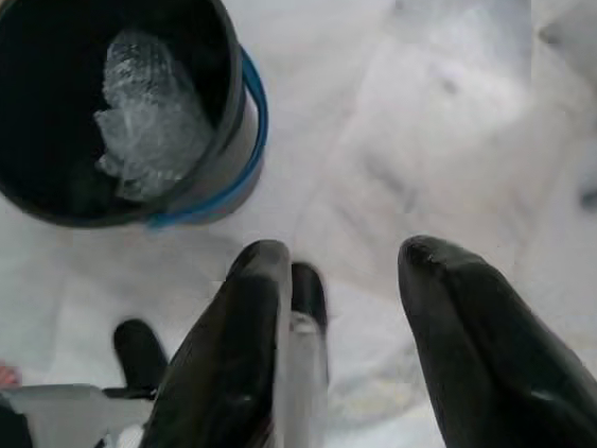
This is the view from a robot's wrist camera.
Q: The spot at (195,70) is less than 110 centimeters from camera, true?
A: yes
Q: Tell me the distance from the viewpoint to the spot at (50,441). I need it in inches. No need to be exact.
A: Seen from the camera, the spot at (50,441) lies at a depth of 15 inches.
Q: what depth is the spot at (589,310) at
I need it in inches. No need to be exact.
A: The estimated depth of the spot at (589,310) from the camera is 24 inches.
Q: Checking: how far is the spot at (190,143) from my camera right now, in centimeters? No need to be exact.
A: The spot at (190,143) appears at a camera distance of 54 centimeters.
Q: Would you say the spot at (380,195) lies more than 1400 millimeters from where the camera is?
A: no
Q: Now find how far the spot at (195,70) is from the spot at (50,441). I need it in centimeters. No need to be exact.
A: A string stretched from the spot at (50,441) to the spot at (195,70) would measure 47 centimeters.
